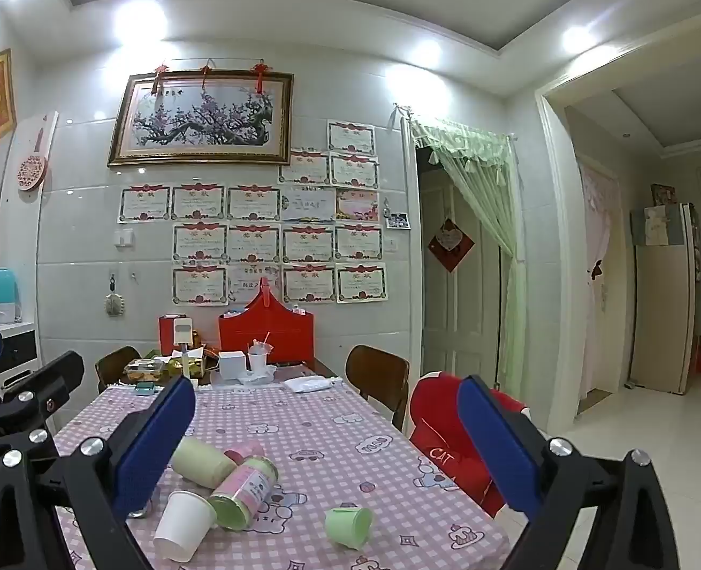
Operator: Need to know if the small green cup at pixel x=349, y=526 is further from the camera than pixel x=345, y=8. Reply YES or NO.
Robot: NO
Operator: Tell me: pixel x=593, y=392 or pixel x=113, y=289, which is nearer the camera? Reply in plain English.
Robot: Of pixel x=593, y=392 and pixel x=113, y=289, the lower depth value goes to pixel x=113, y=289.
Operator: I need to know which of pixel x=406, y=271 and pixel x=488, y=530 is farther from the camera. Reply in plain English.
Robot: Checking pixel x=406, y=271 against pixel x=488, y=530, the farther from the camera turns out to be pixel x=406, y=271.
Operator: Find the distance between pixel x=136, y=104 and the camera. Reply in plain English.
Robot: In this image, the depth of pixel x=136, y=104 is roughly 4.3 feet.
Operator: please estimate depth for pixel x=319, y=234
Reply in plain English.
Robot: Along the camera's viewing axis, pixel x=319, y=234 is 5.5 feet out.
